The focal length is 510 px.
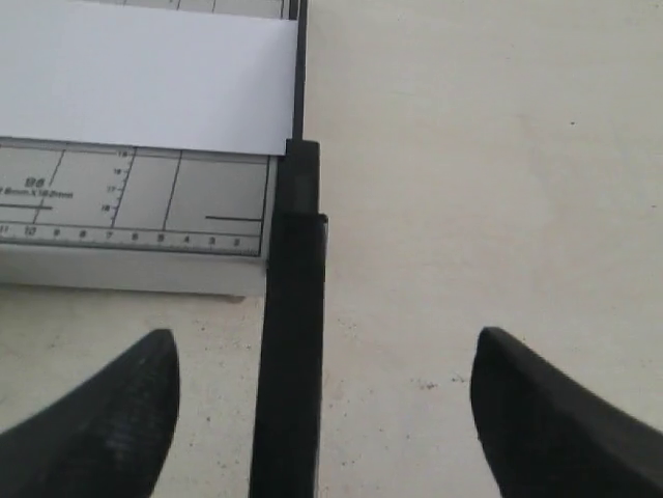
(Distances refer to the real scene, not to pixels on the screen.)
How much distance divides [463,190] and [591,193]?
0.239 ft

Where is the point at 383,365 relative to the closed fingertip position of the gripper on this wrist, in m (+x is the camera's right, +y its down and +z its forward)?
(0.024, 0.028, 0.100)

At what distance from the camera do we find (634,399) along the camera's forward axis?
22.2cm

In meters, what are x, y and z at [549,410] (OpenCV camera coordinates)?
(0.036, 0.030, 0.084)

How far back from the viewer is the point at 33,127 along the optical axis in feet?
0.754

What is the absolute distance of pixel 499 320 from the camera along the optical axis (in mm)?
238

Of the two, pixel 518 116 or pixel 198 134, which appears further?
pixel 518 116

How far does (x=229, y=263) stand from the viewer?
202 mm

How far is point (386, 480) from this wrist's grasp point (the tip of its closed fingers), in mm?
101

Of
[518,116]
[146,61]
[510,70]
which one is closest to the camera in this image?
[146,61]

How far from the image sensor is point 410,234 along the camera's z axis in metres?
0.261

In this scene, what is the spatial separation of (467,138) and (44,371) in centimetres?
24.6

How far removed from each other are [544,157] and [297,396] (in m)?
0.230

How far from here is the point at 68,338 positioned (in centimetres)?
21.5

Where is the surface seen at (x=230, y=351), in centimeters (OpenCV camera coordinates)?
(-4.2, 5.3, 21.8)

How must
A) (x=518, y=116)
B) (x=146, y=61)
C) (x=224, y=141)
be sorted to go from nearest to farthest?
(x=224, y=141), (x=146, y=61), (x=518, y=116)

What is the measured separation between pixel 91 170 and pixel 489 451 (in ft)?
0.621

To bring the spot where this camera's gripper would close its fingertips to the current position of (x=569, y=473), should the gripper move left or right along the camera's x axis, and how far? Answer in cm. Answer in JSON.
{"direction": "right", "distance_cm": 3.7}

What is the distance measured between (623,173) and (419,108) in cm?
12.4

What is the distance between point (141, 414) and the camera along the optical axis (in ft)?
0.311

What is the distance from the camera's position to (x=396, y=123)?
1.009 ft

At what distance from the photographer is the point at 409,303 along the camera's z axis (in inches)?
9.40

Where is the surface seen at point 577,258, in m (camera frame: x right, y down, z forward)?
(0.126, 0.016, 0.262)

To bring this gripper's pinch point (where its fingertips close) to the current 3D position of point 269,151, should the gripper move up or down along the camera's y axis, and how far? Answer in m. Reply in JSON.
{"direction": "up", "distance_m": 0.066}

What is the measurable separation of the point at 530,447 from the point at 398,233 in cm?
17.3

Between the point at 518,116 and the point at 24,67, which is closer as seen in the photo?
the point at 24,67

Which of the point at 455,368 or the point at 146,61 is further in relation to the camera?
the point at 146,61
